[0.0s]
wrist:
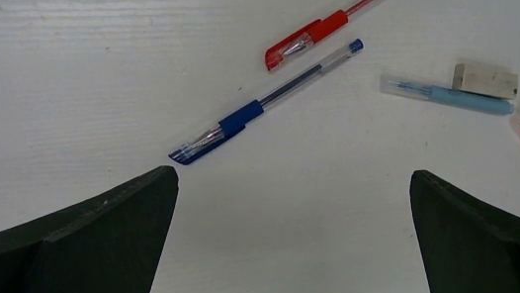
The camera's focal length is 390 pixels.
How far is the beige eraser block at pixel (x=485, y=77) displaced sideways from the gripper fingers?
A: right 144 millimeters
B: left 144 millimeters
A: right 144 millimeters
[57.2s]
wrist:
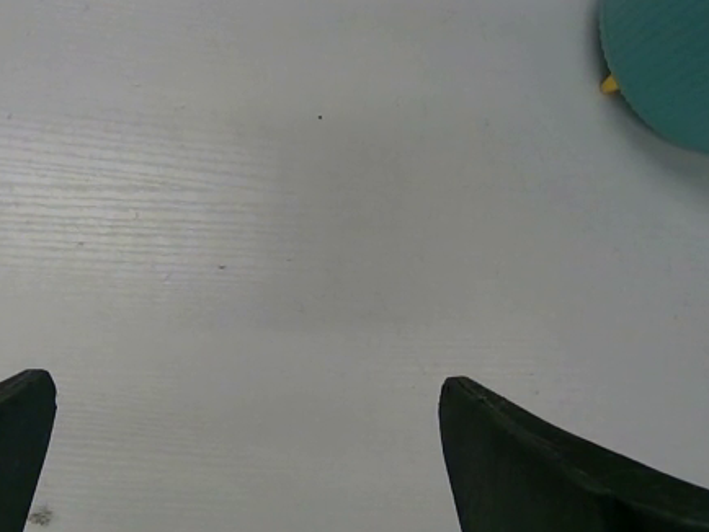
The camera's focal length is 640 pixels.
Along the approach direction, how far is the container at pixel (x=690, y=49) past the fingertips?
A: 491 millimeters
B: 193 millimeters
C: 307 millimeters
B: 193 millimeters
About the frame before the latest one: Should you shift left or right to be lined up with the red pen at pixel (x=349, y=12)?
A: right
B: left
A: right
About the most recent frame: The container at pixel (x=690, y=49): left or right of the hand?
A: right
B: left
A: right
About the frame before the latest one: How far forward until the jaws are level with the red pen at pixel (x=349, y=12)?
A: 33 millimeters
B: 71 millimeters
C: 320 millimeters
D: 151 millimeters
D: 151 millimeters
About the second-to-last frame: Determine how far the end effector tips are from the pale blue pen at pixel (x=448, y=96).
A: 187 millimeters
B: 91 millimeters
A: 187 millimeters
